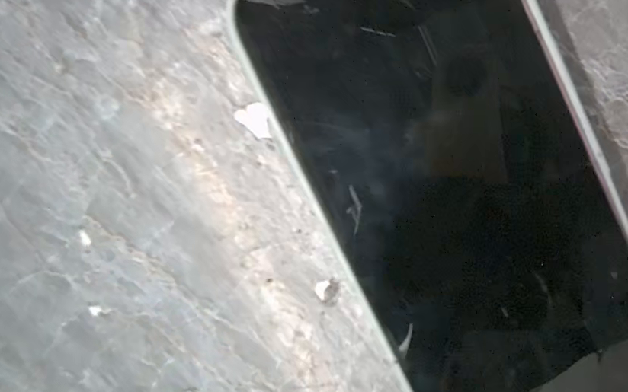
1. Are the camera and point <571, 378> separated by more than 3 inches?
yep
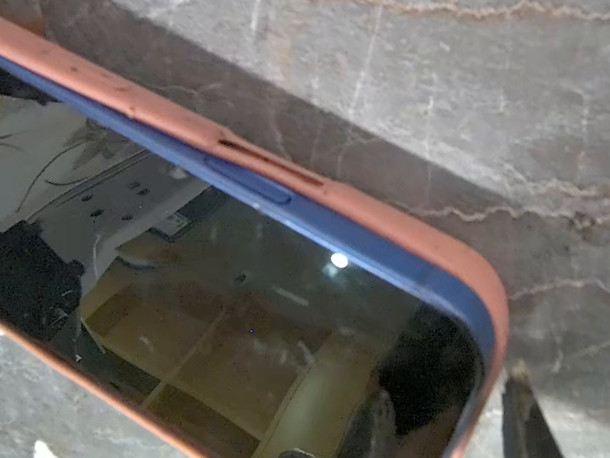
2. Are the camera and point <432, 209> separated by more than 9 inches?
nope
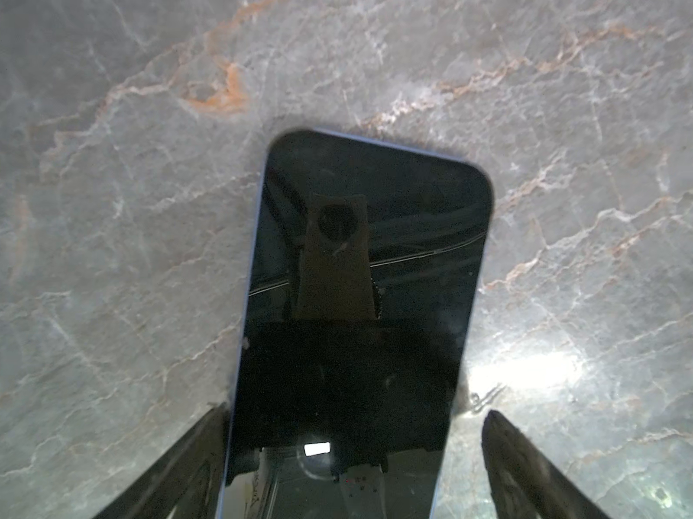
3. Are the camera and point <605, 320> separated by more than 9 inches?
nope
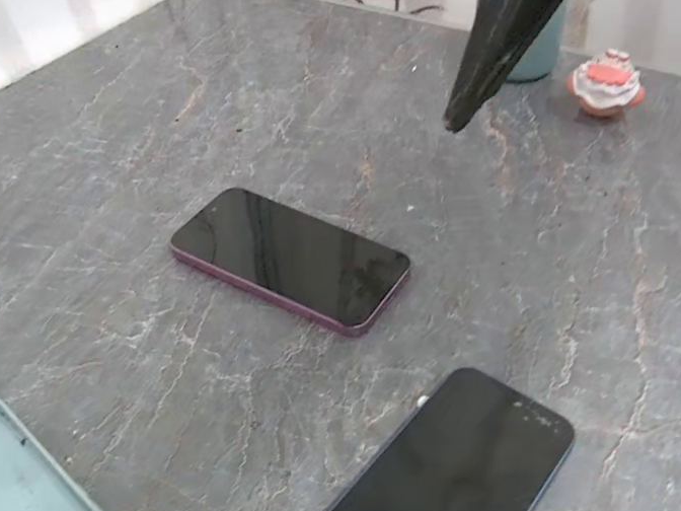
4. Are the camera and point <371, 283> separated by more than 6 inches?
yep
